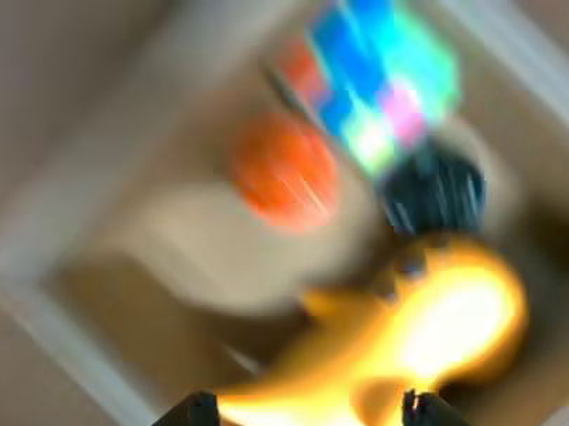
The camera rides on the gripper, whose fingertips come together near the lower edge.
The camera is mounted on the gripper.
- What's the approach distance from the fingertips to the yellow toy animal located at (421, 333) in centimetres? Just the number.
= 8.9
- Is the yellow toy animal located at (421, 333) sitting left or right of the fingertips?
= right
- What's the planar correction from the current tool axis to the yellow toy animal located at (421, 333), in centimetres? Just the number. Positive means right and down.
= [4.9, 4.3]
